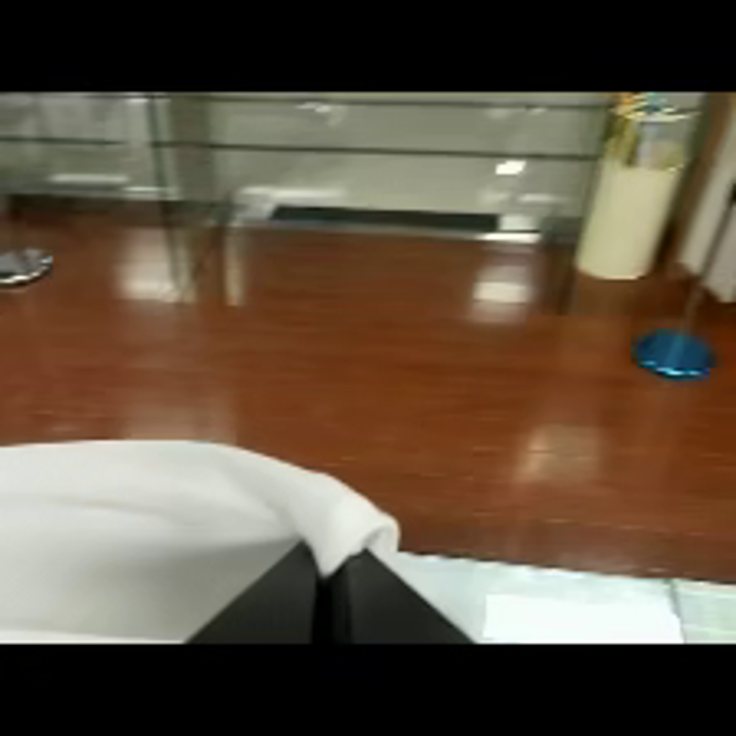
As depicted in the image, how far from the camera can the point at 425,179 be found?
1.17 meters

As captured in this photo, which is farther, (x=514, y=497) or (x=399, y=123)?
(x=399, y=123)

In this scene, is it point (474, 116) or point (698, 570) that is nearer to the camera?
point (698, 570)

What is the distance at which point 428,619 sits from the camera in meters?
0.14

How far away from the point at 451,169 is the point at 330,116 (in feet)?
0.66

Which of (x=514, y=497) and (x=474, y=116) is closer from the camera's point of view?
(x=514, y=497)

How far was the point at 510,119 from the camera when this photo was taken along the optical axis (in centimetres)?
108.4

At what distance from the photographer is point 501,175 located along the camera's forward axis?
3.737 feet

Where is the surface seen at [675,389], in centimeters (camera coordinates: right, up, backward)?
(40.4, 2.2, -85.8)

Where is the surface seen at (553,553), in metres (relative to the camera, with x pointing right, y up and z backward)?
(0.216, -0.134, -0.695)

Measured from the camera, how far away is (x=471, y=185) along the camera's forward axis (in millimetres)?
1159

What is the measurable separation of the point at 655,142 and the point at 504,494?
0.48m

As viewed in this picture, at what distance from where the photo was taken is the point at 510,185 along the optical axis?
114.5cm

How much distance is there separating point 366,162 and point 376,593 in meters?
1.10

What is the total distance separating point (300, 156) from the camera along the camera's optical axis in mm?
1180

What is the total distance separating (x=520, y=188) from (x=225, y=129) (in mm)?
463

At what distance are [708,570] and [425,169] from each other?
28.61 inches

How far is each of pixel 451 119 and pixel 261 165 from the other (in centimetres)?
30.5

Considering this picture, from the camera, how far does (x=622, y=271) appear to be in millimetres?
1023

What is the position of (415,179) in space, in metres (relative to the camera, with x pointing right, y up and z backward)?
(0.149, 0.358, -1.172)

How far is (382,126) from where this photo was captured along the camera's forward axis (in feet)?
3.70
